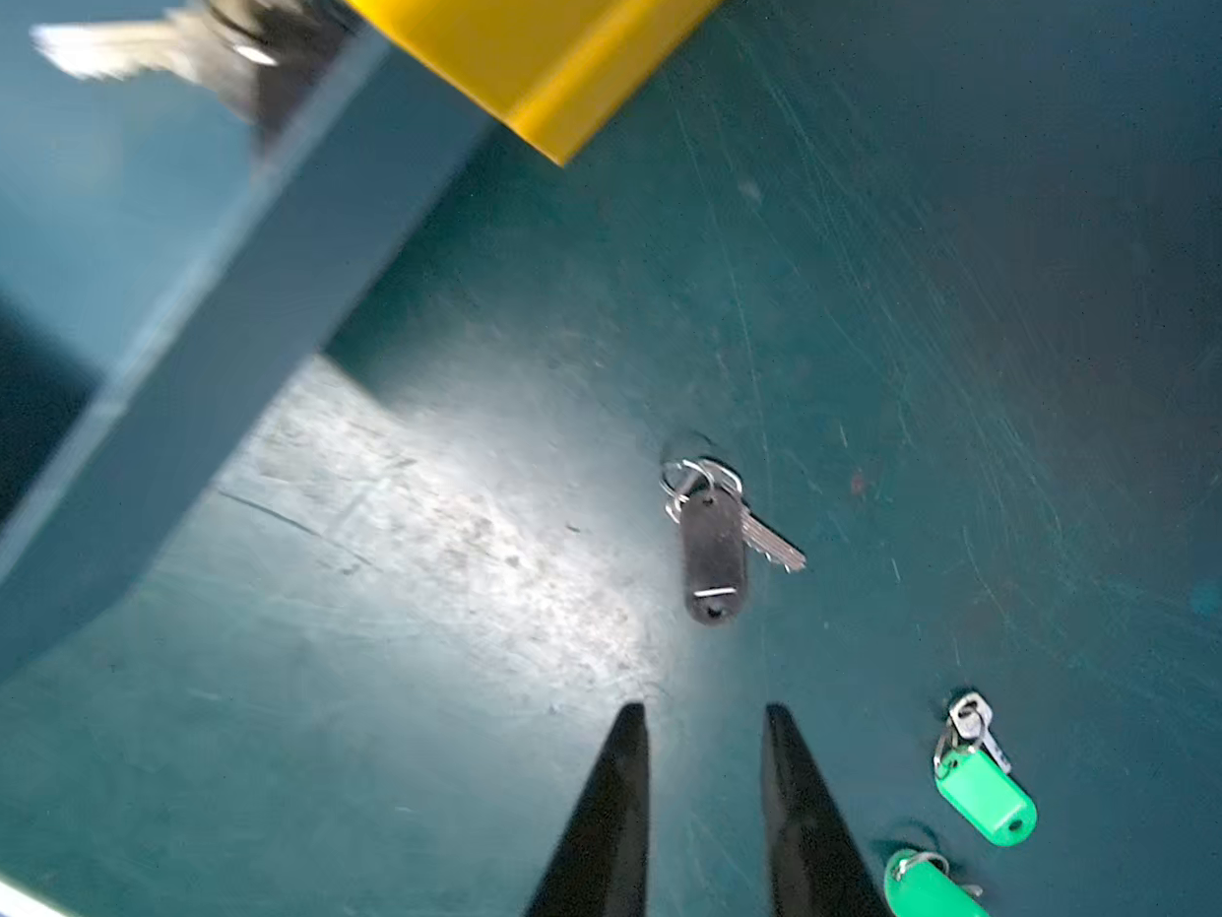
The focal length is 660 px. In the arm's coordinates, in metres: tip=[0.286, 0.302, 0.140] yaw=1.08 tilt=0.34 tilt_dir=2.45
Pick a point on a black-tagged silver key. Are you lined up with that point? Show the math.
Black-tagged silver key: at (713, 509)
Where the gripper would land: (661, 489)
Offset right in the picture: about 0.017 m
Offset up in the picture: about -0.007 m
Picture right, in the arm's axes = (cos(yaw), sin(yaw)) = (cos(1.08), sin(1.08)) = (0.471, 0.882)
Picture up, in the arm's axes = (-sin(yaw), cos(yaw)) = (-0.882, 0.471)
Move = offset right * picture right + offset up * picture up = 0.017 * (0.471, 0.882) + (-0.007) * (-0.882, 0.471) = (0.014, 0.012) m
Goal = tip + move = (0.286, 0.302) + (0.014, 0.012) = (0.300, 0.314) m
Length of the move = sqrt(0.014^2 + 0.012^2) = 0.018 m
Lined up (within 0.02 m)? 0.018 < 0.02, so yes
